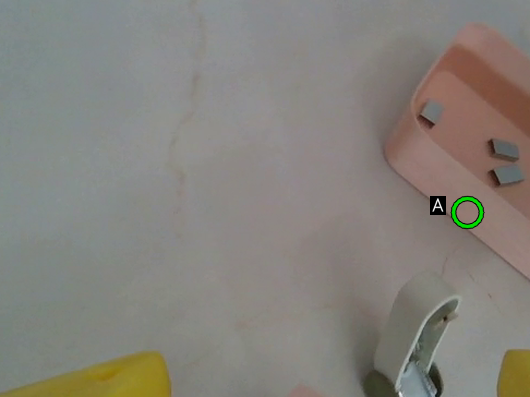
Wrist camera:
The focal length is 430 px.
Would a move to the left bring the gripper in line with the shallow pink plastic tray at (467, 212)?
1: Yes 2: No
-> 2: No
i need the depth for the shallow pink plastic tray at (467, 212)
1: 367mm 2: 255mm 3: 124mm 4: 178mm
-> 2: 255mm
